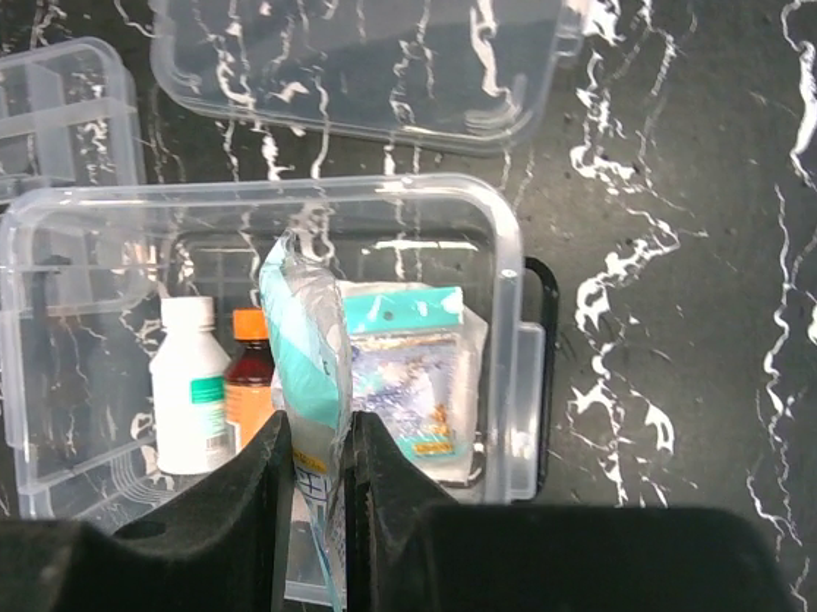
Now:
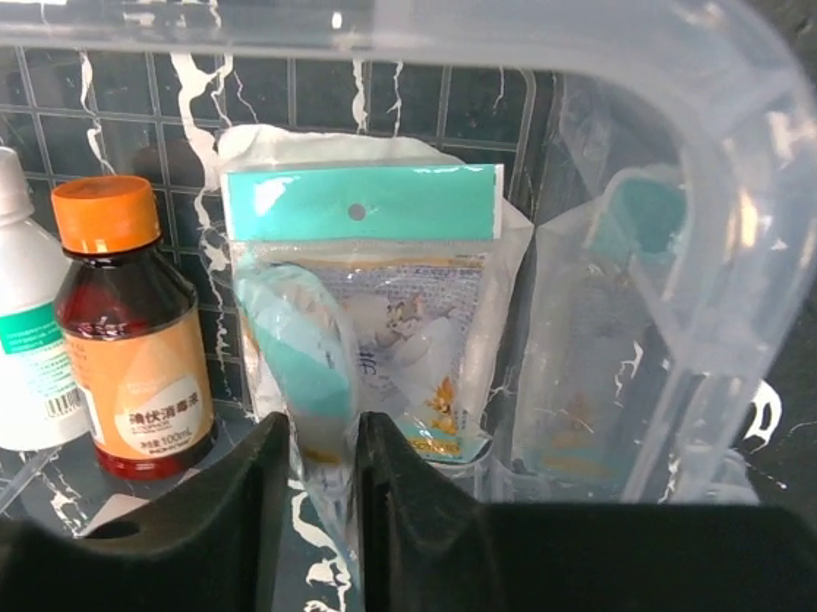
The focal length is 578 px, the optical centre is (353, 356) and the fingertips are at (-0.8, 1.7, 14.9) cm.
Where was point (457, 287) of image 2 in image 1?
[442, 352]
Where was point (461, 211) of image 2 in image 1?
[441, 311]
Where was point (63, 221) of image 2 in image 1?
[238, 321]
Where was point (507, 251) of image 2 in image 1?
[475, 334]
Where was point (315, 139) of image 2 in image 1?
[368, 286]
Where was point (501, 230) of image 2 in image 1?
[464, 321]
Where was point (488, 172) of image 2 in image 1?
[453, 291]
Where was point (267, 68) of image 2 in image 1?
[349, 250]
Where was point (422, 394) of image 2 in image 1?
[427, 412]
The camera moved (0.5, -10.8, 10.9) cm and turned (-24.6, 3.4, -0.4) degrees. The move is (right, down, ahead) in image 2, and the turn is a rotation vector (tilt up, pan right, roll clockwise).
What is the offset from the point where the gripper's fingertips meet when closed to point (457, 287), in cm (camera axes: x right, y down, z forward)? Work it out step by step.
Same point in image 1: (442, 352)
Lens distortion: small
Corrected for the turn = (442, 352) rotated by (24.6, -3.4, 0.4) degrees = (415, 88)
Disparity in y = 88 - 287 = -199 px
Pixels from centre = 88 - 356 = -268 px
Depth = (focal length * move down - pixels from centre * move ahead) / disparity = (578 * (-10.8) - (-268) * 10.9) / (-199) = (-6242.4 - (-2921.2)) / (-199) = -3321.2 / (-199) = 16.7 cm
Right of the camera = (x - centre x) * depth / focal length = (457 - 353) * 16.7 / 578 = 3.0 cm
Down from the camera = (y - centre y) * depth / focal length = (287 - 356) * 16.7 / 578 = -2.0 cm
From the fingertips = (right, down, depth) - fingertips = (3.0, -2.0, 16.7) - (-0.8, 1.7, 14.9) = (3.8, -3.7, 1.8) cm
Would closing now pinch that exact spot? no
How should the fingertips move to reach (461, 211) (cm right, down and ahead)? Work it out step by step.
Same point in image 1: (441, 311)
Lens distortion: small
Corrected for the turn = (441, 311) rotated by (24.6, -3.4, 0.4) degrees = (417, 37)
Disparity in y = 37 - 211 = -174 px
Pixels from centre = 37 - 356 = -319 px
Depth = (focal length * move down - pixels from centre * move ahead) / disparity = (578 * (-10.8) - (-319) * 10.9) / (-174) = (-6242.4 - (-3477.1)) / (-174) = -2765.3 / (-174) = 15.9 cm
Right of the camera = (x - centre x) * depth / focal length = (461 - 353) * 15.9 / 578 = 3.0 cm
Down from the camera = (y - centre y) * depth / focal length = (211 - 356) * 15.9 / 578 = -4.0 cm
From the fingertips = (right, down, depth) - fingertips = (3.0, -4.0, 15.9) - (-0.8, 1.7, 14.9) = (3.8, -5.7, 1.0) cm
Would closing now pinch that exact spot? no
